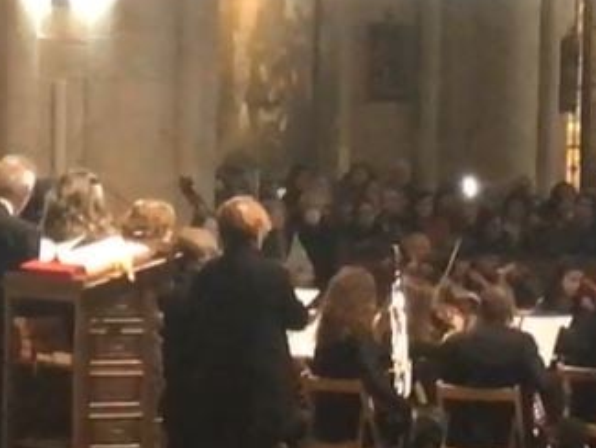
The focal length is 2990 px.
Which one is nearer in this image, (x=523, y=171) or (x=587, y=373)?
(x=587, y=373)

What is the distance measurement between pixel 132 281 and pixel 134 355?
12.0 inches

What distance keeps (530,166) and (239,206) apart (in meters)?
15.8

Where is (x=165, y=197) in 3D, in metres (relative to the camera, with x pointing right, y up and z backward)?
(-0.93, 0.19, -20.96)

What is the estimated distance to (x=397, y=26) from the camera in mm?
27565

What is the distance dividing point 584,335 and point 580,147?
657 inches

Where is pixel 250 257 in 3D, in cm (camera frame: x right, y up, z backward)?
(-20, -14, -1242)

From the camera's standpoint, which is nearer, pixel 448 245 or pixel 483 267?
pixel 483 267

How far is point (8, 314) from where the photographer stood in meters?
12.2

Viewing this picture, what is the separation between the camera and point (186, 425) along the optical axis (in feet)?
43.9

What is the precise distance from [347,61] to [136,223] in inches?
596

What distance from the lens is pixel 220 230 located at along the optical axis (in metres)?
12.5

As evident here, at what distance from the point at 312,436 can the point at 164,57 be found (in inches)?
253

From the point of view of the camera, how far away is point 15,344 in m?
12.2

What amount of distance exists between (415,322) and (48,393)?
4.00 metres

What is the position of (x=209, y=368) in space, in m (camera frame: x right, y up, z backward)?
(-0.37, -0.60, -12.54)

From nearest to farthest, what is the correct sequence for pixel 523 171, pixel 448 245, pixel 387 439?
pixel 387 439
pixel 448 245
pixel 523 171

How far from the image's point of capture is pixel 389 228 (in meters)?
22.7

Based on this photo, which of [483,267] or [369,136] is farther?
[369,136]

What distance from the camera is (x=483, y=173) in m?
27.6

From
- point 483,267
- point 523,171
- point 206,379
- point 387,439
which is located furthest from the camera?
point 523,171

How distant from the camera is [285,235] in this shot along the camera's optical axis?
2346 cm

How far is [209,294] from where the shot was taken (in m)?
12.5
